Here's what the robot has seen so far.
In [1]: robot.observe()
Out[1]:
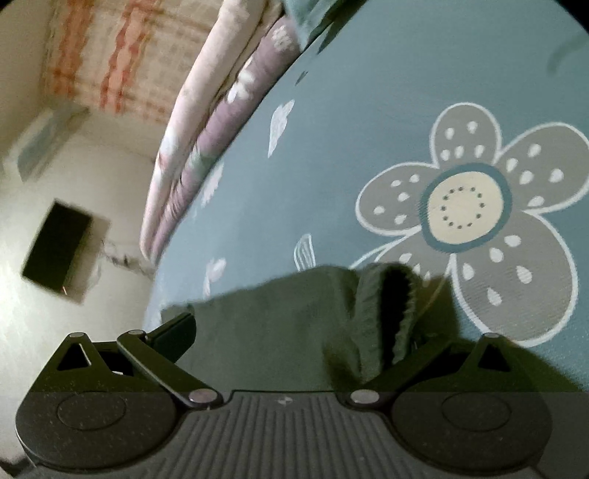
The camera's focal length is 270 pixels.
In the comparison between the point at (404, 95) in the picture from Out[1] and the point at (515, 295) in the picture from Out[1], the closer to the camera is the point at (515, 295) in the picture from Out[1].
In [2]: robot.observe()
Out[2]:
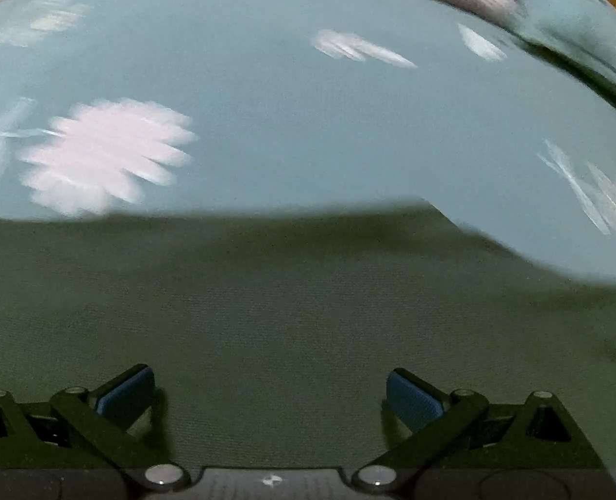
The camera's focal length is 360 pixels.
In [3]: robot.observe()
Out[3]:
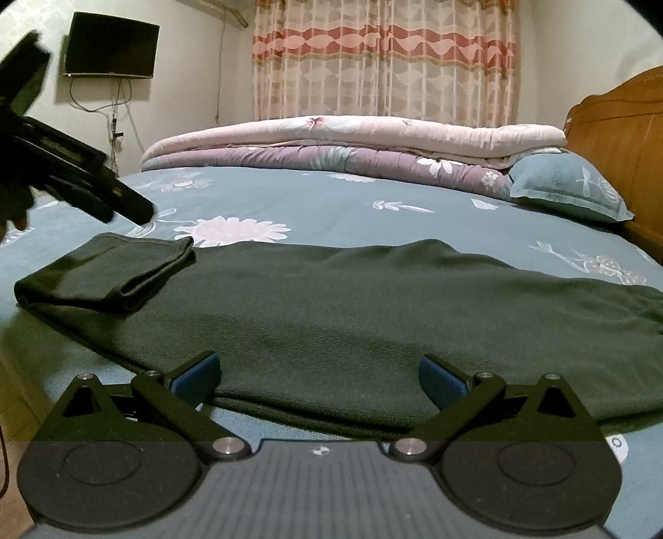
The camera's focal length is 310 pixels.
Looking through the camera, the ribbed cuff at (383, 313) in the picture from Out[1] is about 112 millimeters away.
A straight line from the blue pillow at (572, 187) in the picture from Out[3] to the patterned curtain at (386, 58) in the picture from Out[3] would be 2151 millimeters long.
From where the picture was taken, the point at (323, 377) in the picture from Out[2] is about 169 millimeters away.
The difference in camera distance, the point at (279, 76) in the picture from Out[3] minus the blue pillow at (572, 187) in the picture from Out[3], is 1734 millimeters.
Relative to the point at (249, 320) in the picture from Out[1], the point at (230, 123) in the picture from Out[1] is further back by 435 millimeters.
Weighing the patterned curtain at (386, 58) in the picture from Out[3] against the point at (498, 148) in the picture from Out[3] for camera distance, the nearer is the point at (498, 148) in the picture from Out[3].
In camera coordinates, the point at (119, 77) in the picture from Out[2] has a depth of 313 millimeters.
